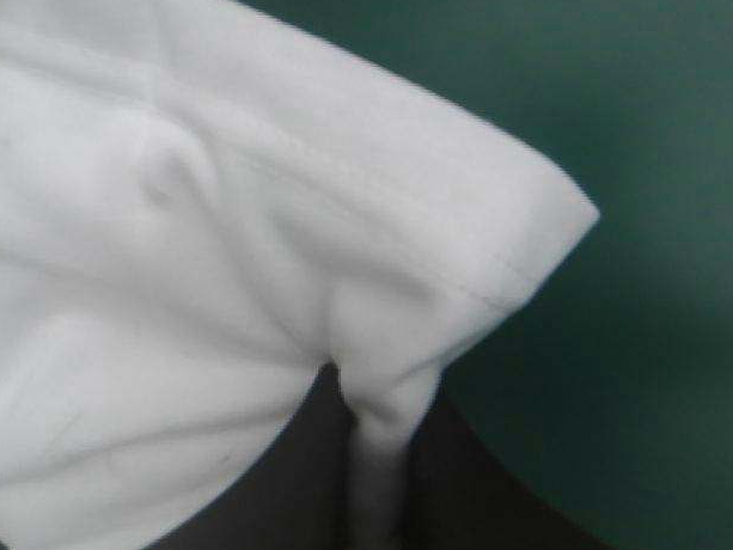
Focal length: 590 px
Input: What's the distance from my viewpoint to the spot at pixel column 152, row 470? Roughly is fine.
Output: Approx. 14 cm.
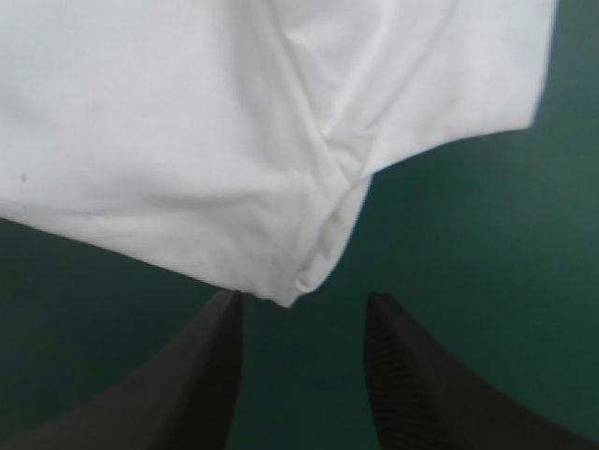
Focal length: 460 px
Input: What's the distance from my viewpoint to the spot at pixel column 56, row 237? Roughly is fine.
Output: Approx. 19 cm.
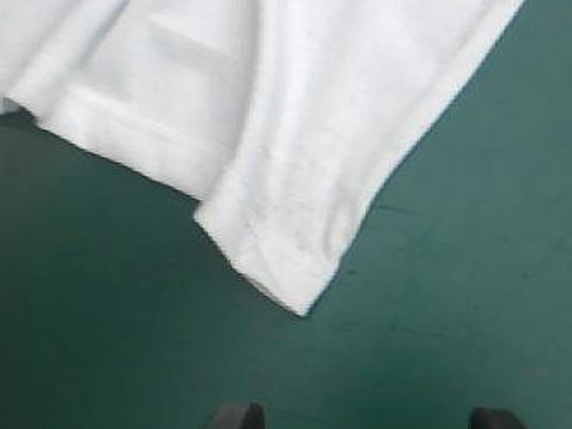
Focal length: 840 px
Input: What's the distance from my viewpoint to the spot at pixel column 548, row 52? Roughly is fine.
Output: Approx. 30 cm.
